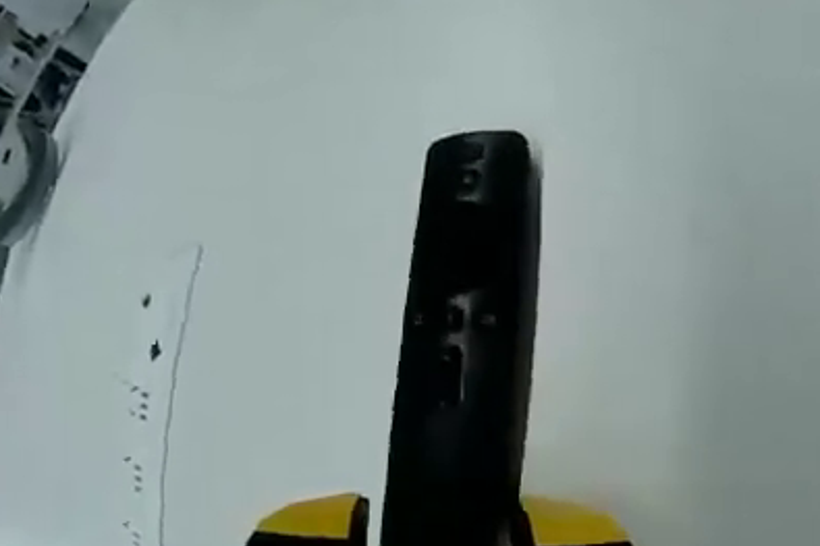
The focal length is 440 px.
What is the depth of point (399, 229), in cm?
17.2
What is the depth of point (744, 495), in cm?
10.2
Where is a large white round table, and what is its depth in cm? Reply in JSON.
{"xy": [752, 264], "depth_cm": 12.1}
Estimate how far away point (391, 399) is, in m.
0.15
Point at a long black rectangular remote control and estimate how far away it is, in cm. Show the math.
Location: (459, 360)
Endpoints: (402, 354), (530, 368)
Span in the image = √((530 - 402)² + (368 - 354)²) = 129 px
True span ≈ 4.0 cm
Depth = focal length × true span / span in the image = 440 × 4.0 / 129 = 13.6 cm
